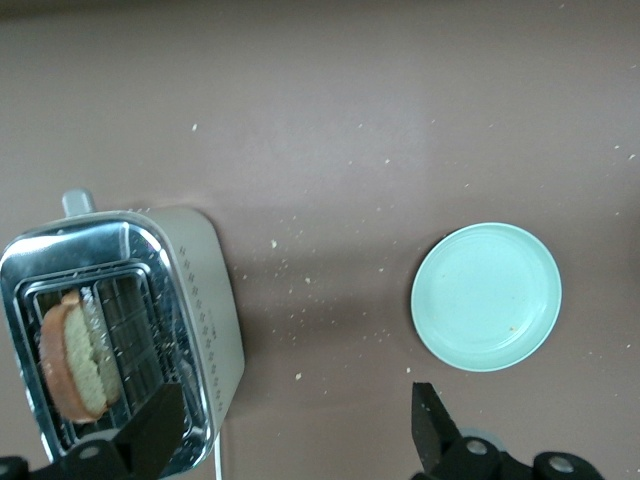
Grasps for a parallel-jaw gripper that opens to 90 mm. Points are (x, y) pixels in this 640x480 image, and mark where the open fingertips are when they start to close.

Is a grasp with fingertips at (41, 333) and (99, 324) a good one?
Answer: Yes

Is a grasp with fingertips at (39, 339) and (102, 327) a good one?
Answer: Yes

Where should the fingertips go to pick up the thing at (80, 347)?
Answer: [[38, 352], [114, 348]]

